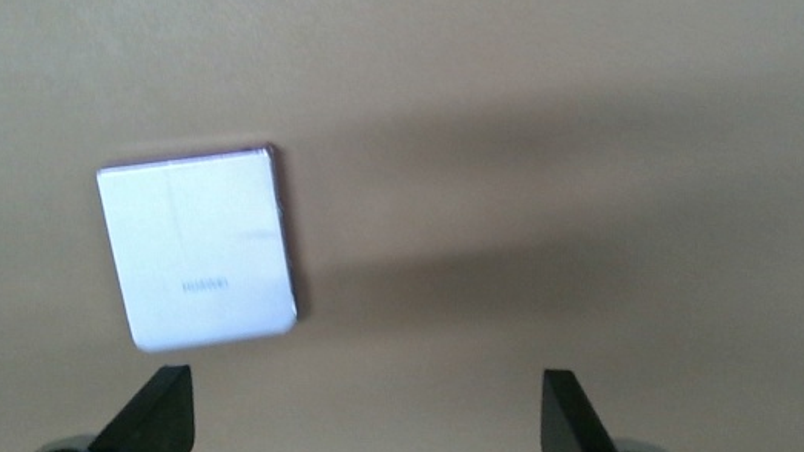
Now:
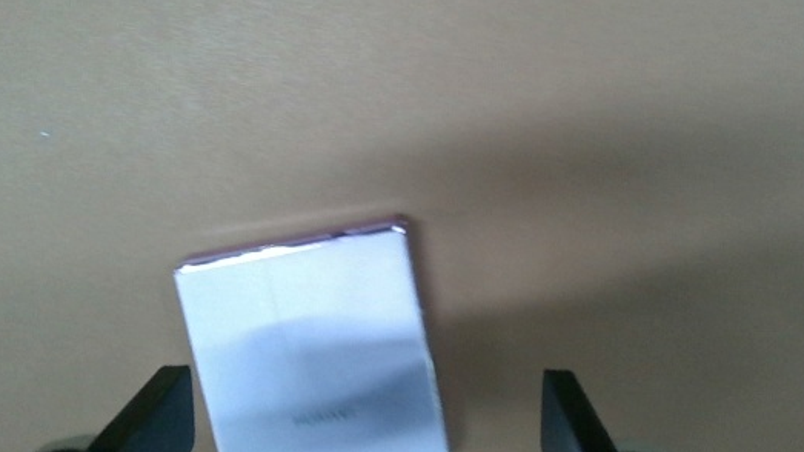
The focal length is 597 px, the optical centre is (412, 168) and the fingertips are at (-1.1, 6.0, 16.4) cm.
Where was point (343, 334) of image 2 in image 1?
[221, 225]
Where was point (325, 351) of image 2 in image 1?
[207, 237]
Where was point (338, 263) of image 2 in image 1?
[220, 175]
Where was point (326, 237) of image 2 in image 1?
[213, 156]
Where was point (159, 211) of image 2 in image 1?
[85, 128]
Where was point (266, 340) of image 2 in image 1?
[165, 228]
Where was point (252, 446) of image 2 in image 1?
[150, 303]
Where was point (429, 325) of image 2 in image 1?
[286, 223]
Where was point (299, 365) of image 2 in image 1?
[188, 246]
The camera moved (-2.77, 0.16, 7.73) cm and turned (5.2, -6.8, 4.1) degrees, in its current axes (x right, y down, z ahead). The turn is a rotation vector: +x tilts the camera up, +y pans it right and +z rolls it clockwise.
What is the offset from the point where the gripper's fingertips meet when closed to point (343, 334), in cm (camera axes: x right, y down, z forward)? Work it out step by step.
Same point in image 1: (221, 225)
Lens distortion: small
Without the rotation = (221, 225) rotated by (-5.2, 6.8, -4.1) degrees = (301, 289)
Parallax in y = 289 - 334 = -45 px
Pixels from centre = 289 - 168 = 121 px
Depth = (focal length · move down - pixels from centre · move ahead) / parallax = (597 · 0.16 - 121 · 7.73) / (-45) = (95.52 - 935.33) / (-45) = -839.81 / (-45) = 18.7 cm
Right of the camera = (x - centre x) · depth / focal length = (343 - 412) · 18.7 / 597 = -2.2 cm
Down from the camera = (y - centre y) · depth / focal length = (334 - 168) · 18.7 / 597 = 5.2 cm
Offset = (right, down, depth) - fingertips = (-2.2, 5.2, 18.7) - (-1.1, 6.0, 16.4) = (-1.1, -0.8, 2.3) cm
Is that point where the fingertips would close? no
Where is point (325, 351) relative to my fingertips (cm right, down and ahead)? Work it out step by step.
Same point in image 1: (207, 237)
Lens distortion: small
Without the rotation = (207, 237) rotated by (-5.2, 6.8, -4.1) degrees = (288, 301)
Parallax in y = 301 - 351 = -50 px
Pixels from centre = 301 - 168 = 133 px
Depth = (focal length · move down - pixels from centre · move ahead) / parallax = (597 · 0.16 - 133 · 7.73) / (-50) = (95.52 - 1028.09) / (-50) = -932.57 / (-50) = 18.7 cm
Right of the camera = (x - centre x) · depth / focal length = (325 - 412) · 18.7 / 597 = -2.7 cm
Down from the camera = (y - centre y) · depth / focal length = (351 - 168) · 18.7 / 597 = 5.7 cm
Offset = (right, down, depth) - fingertips = (-2.7, 5.7, 18.7) - (-1.1, 6.0, 16.4) = (-1.6, -0.3, 2.3) cm
Is that point where the fingertips would close? no
